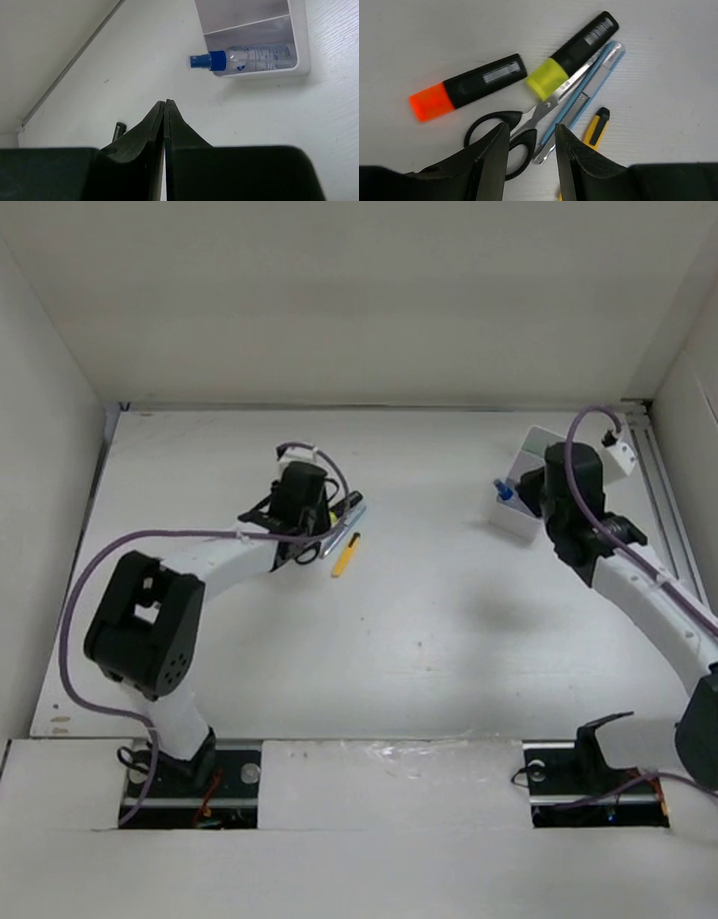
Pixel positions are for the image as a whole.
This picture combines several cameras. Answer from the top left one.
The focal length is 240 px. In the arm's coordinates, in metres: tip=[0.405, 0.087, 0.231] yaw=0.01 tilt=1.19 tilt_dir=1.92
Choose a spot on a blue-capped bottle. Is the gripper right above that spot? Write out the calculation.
Blue-capped bottle: at (255, 58)
Going straight down, the gripper lands at: (273, 111)
Error right in the picture ≈ 0.008 m (measured parallel to the ground, though from here the point appears left of the landing spot)
Error up in the picture ≈ 0.056 m
Picture right, in the arm's axes = (cos(yaw), sin(yaw)) = (cos(0.01), sin(0.01)) = (1.000, 0.010)
Picture up, in the arm's axes = (-sin(yaw), cos(yaw)) = (-0.010, 1.000)
Move = error right * picture right + error up * picture up = 0.008 * (1.000, 0.010) + 0.056 * (-0.010, 1.000) = (0.007, 0.056) m
New position = tip + move = (0.405, 0.087) + (0.007, 0.056) = (0.412, 0.143) m
Length of the move = sqrt(0.007^2 + 0.056^2) = 0.056 m
Lined up (within 0.02 m)? 0.056 >= 0.02, so no
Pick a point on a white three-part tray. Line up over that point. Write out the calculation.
White three-part tray: at (295, 7)
Going straight down, the gripper lands at: (273, 111)
Error right in the picture ≈ 0.054 m
Error up in the picture ≈ 0.096 m
Picture right, in the arm's axes = (cos(yaw), sin(yaw)) = (cos(0.01), sin(0.01)) = (1.000, 0.010)
Picture up, in the arm's axes = (-sin(yaw), cos(yaw)) = (-0.010, 1.000)
Move = error right * picture right + error up * picture up = 0.054 * (1.000, 0.010) + 0.096 * (-0.010, 1.000) = (0.053, 0.097) m
New position = tip + move = (0.405, 0.087) + (0.053, 0.097) = (0.458, 0.184) m
Length of the move = sqrt(0.053^2 + 0.097^2) = 0.111 m
Lined up already (within 0.02 m)? 0.111 >= 0.02, so no
